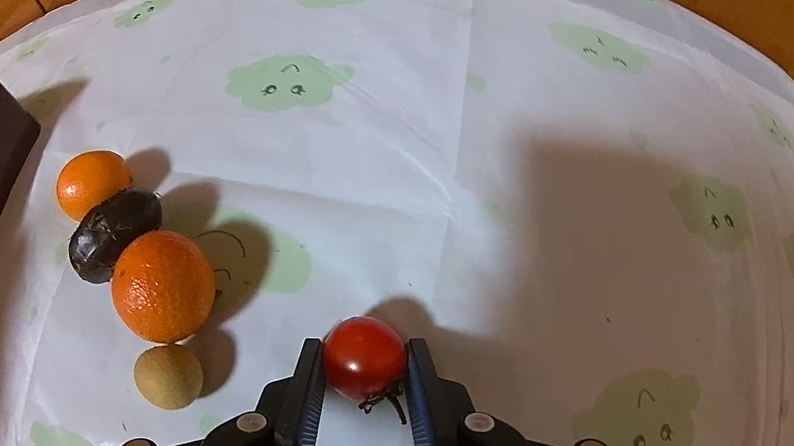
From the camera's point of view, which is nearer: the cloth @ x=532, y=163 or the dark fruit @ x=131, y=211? the dark fruit
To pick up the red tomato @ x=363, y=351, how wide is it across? about 1.0 inches
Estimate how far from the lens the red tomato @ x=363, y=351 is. about 4.3 inches
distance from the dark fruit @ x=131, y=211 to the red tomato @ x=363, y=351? about 3.9 inches
